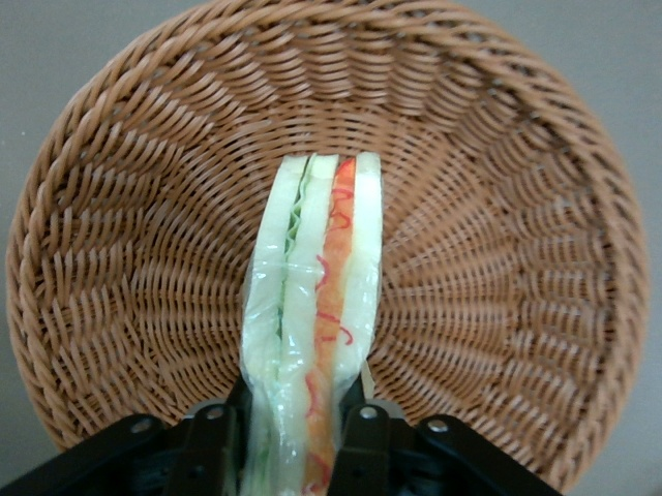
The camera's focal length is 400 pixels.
> How far away does the sandwich at (316, 309) sit from the point where this was shot in centimetres?
Approx. 14.1 centimeters.
> In terms of distance from the camera, by what margin does the spot at pixel (509, 223) exceed the spot at pixel (263, 374) in centimetres?
Approx. 8.4 centimeters.
> How long would a straight line from the sandwich at (316, 309) to the spot at pixel (263, 374) be in centimetres?
Approx. 2.8 centimeters.
> Given 50 centimeters, is the spot at pixel (46, 363) nearer the camera than that?
Yes.
> Work out how far the spot at pixel (483, 334) is from the camera's viewpoint. Answer in centimetres.
Approx. 22.9 centimeters.
> Estimate the camera's range to the spot at pixel (441, 248). Answer in centimetres.
Approx. 21.9 centimeters.
> From the spot at pixel (483, 334), how far is the spot at pixel (641, 406) in centimetres?
Approx. 12.6 centimeters.
